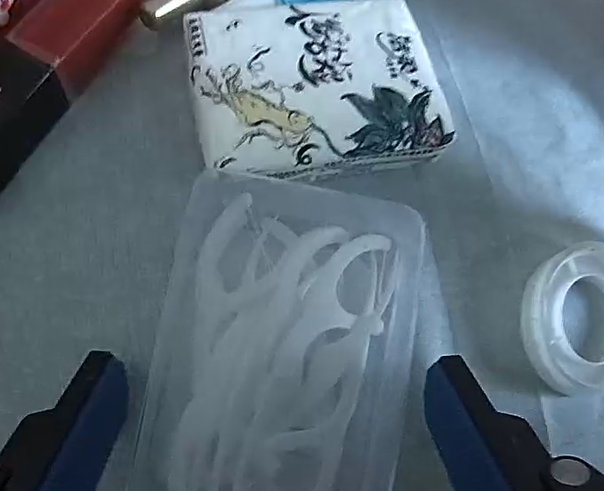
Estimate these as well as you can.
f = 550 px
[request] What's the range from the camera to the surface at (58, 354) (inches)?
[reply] ~5.2 inches
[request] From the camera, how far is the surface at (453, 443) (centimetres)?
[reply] ~10.0 centimetres
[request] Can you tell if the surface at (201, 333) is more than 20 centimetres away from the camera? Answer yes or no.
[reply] No
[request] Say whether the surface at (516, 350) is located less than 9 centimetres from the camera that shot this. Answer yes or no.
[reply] No
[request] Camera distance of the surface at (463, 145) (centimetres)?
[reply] ~16.7 centimetres
